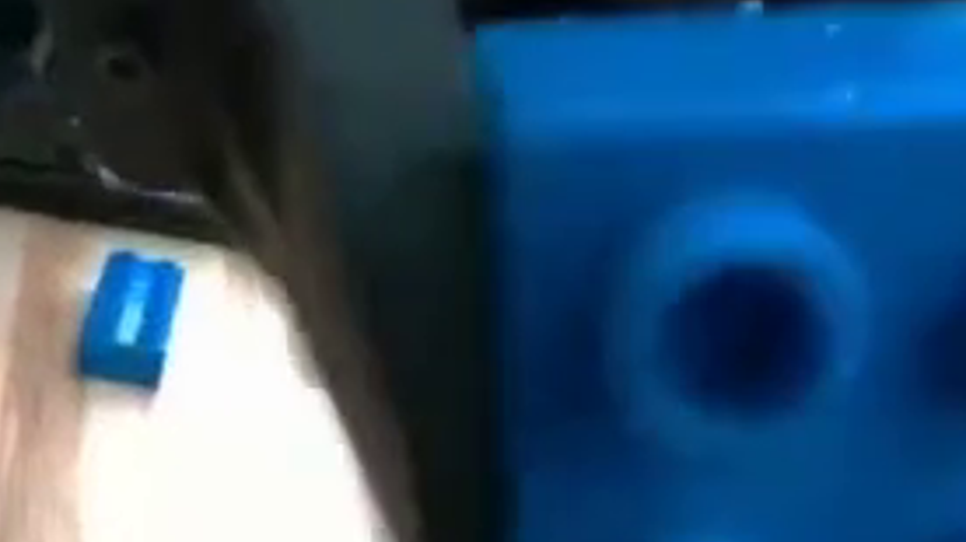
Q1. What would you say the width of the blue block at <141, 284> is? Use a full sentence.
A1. To fit around the blue block at <141, 284>, the fingers should spread 3 cm.

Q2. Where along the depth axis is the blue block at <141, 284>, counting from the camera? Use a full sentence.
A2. The blue block at <141, 284> has a depth from the camera of 46 cm.

